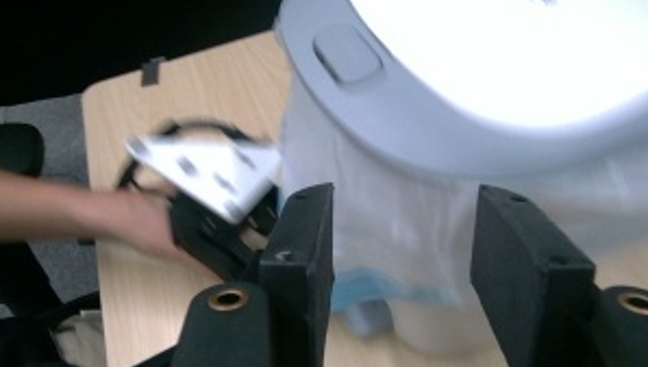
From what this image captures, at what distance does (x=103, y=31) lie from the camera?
1.282 m

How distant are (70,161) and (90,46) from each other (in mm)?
393

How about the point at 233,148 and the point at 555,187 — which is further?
the point at 233,148

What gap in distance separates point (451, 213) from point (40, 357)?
46.3cm

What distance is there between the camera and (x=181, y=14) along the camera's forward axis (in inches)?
51.70

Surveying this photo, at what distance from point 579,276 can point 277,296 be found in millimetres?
46

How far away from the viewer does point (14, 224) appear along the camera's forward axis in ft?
1.258

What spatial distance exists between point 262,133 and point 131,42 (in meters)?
0.972

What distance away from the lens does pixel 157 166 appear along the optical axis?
0.271m

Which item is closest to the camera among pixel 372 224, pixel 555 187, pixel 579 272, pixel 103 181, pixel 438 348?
pixel 579 272

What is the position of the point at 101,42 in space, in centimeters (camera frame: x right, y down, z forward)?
(-59.1, -37.7, 130.0)

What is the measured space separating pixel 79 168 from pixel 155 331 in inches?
48.81

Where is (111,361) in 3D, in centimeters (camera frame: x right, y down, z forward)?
(-17.4, 14.7, 39.8)

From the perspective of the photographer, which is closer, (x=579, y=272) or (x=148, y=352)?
(x=579, y=272)

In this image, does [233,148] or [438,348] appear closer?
[233,148]

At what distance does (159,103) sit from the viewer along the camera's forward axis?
0.588m

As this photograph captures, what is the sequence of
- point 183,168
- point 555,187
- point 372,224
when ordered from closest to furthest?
point 555,187 → point 372,224 → point 183,168

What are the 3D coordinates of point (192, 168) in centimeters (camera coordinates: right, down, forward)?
(-7.5, -0.9, 27.8)

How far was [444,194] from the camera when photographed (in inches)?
7.13

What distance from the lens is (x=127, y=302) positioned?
1.407 ft

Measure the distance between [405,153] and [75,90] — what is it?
144.0cm

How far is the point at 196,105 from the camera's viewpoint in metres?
0.580

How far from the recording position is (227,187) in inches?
11.14
